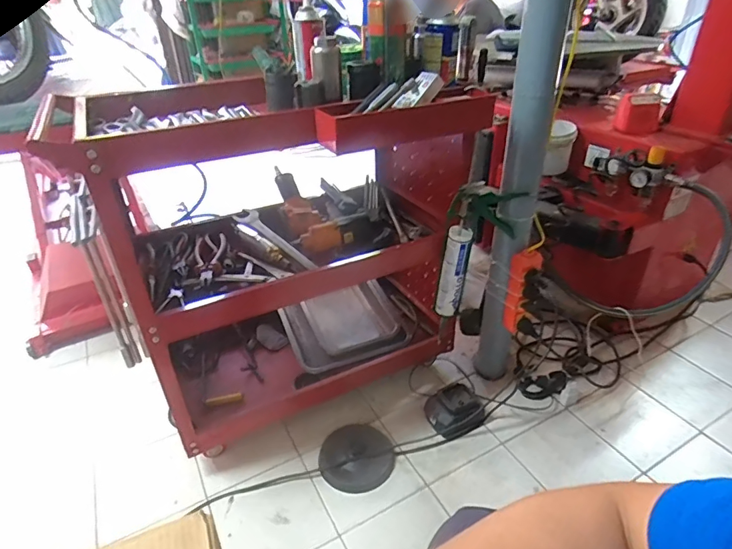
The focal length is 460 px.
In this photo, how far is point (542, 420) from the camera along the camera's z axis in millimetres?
1041

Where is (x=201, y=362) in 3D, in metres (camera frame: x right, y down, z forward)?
(-0.402, 0.213, 1.118)

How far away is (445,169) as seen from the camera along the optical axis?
1.00 m

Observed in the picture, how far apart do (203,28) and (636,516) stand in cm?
286.7

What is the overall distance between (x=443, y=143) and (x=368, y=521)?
29.98 inches

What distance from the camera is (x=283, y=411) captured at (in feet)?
3.54

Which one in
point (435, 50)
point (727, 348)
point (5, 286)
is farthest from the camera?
point (5, 286)

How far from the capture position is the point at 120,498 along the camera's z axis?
911 millimetres

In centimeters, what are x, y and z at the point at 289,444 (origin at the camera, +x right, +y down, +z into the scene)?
(-16.8, 37.5, 101.2)

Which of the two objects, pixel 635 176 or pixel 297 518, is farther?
pixel 635 176

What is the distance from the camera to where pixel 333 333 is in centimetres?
118.4

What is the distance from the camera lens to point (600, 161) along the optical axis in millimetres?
1140

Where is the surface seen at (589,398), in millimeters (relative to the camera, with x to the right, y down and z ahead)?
(519, 288, 1070)

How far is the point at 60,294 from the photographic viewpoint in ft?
4.07

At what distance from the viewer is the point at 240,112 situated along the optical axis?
2.783 feet

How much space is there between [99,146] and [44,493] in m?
0.75

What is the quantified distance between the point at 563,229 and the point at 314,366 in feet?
2.27

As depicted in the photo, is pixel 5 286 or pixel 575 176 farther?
pixel 5 286

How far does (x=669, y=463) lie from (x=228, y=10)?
9.054 feet

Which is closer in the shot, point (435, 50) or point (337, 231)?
point (435, 50)

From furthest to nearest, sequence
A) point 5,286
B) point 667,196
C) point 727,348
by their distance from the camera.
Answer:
point 5,286, point 727,348, point 667,196

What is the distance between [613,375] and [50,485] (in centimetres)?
126.3

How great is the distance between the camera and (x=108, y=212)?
2.090ft
